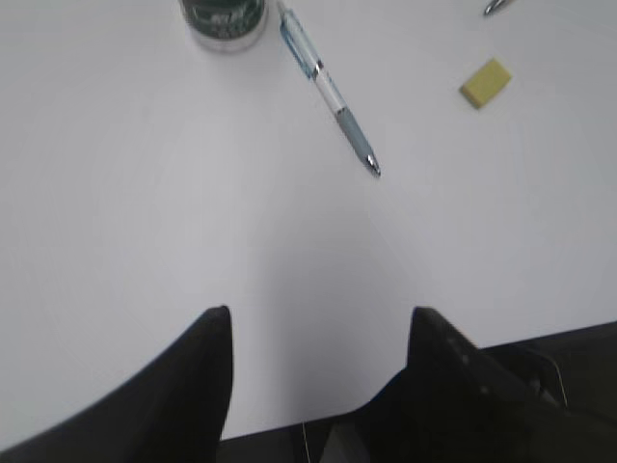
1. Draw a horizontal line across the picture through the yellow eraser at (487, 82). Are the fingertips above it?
No
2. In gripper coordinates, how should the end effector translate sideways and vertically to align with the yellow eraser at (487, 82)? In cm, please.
12.8 cm right, 4.0 cm up
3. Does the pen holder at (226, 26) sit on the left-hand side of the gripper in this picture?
Yes
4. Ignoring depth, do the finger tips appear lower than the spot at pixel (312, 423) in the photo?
No
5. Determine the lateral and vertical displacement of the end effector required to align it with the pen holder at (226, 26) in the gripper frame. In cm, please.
5.8 cm left, 7.9 cm up
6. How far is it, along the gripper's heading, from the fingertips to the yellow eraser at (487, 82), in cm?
Approx. 26.9 cm
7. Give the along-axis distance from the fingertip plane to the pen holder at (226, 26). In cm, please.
Approx. 23.4 cm
